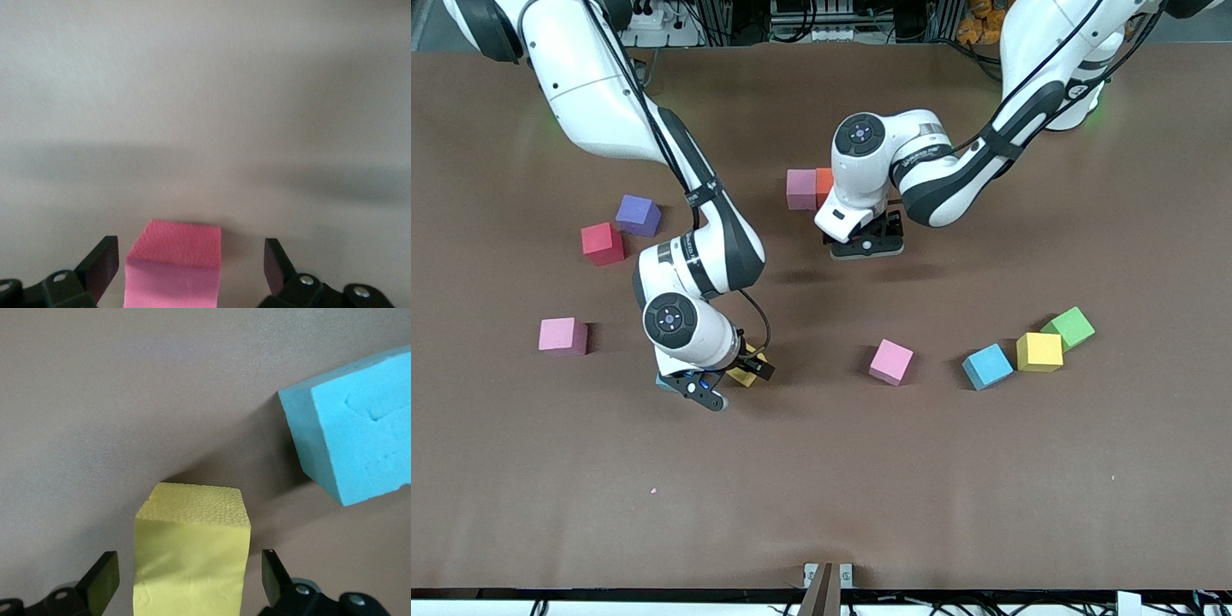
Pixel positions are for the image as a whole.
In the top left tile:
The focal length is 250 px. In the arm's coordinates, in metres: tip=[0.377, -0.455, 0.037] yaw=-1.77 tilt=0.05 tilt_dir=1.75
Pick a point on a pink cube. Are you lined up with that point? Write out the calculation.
Pink cube: at (175, 266)
Spot straight below the gripper: (191, 250)
Error right in the image ≈ -0.009 m
Error up in the image ≈ -0.003 m
Image right, in the arm's axes = (cos(yaw), sin(yaw)) = (cos(-1.77), sin(-1.77)) = (-0.198, -0.980)
Image up, in the arm's axes = (-sin(yaw), cos(yaw)) = (0.980, -0.198)
Move = error right × image right + error up × image up = -0.009 × (-0.198, -0.980) + (-0.003) × (0.980, -0.198) = (-0.001, 0.009) m
Goal = tip + move = (0.377, -0.455) + (-0.001, 0.009) = (0.376, -0.446) m
Length of the move = √((-0.001)² + 0.009²) = 0.009 m
Lined up (within 0.02 m)? 0.009 < 0.02, so yes
